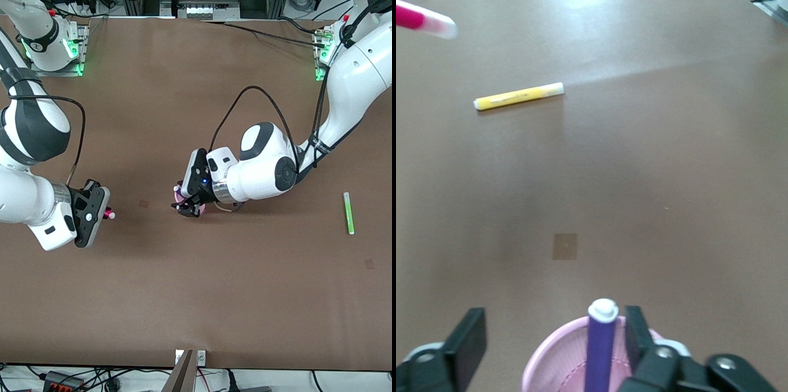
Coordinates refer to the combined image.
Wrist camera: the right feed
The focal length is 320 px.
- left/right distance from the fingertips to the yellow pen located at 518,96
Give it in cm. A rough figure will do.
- 7 cm to the left
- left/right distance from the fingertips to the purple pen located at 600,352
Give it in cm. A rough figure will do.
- 2 cm to the right
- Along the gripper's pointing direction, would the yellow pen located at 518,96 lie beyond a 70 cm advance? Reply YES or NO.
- NO
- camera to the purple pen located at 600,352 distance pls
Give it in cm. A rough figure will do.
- 16 cm
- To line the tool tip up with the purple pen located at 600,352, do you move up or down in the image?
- down
